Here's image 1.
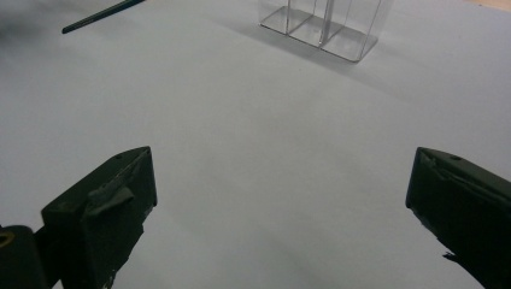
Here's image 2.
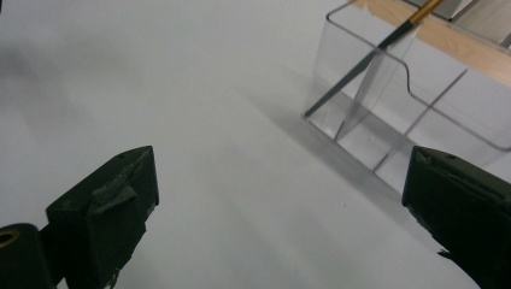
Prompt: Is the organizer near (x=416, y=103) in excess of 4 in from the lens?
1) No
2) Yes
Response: 2

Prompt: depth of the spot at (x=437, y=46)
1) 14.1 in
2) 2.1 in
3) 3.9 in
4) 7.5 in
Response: 1

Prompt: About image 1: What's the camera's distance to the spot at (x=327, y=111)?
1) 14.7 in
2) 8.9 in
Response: 2

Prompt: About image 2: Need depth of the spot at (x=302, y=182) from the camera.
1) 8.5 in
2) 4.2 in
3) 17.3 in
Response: 1

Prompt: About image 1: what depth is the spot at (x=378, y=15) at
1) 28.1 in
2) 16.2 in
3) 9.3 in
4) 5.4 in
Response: 3

